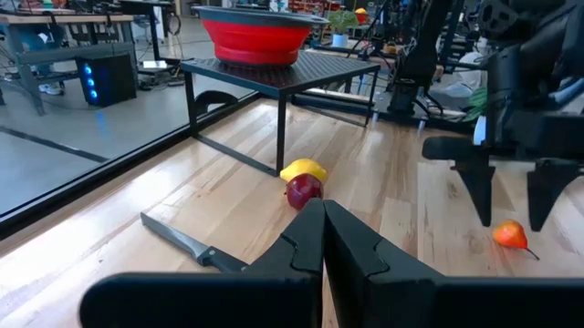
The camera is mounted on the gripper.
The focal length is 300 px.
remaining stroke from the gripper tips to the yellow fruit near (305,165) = 29.7 centimeters.
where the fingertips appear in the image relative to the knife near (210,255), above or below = Above.
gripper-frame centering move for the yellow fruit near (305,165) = 0.5 centimeters right, 8.6 centimeters down.
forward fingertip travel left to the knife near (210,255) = 14.7 centimeters.
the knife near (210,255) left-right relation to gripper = Left.
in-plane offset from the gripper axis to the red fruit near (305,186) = 0.3 centimeters right, 9.4 centimeters down.
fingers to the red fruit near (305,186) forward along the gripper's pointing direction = 24.3 centimeters.
